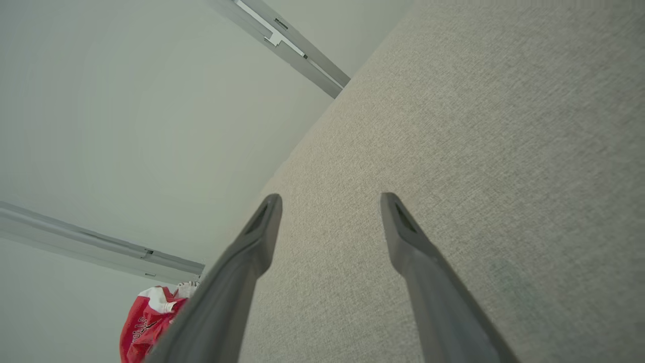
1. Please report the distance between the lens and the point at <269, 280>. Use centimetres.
about 30.5 centimeters
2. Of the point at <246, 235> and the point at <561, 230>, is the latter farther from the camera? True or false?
true
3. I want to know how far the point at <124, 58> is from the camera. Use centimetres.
about 62.3 centimeters
